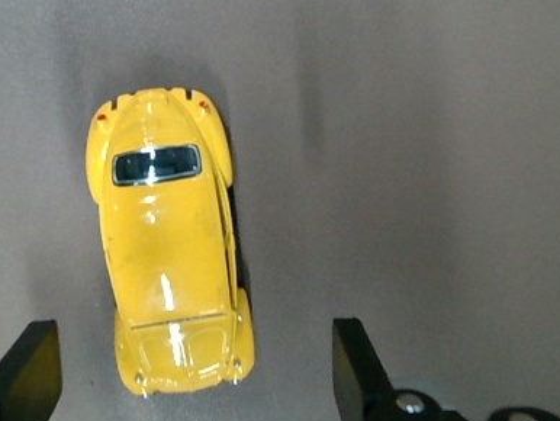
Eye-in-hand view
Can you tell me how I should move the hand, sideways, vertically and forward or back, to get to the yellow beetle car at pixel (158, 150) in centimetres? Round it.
1 left, 5 up, 2 forward
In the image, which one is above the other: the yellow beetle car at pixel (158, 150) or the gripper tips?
the yellow beetle car at pixel (158, 150)
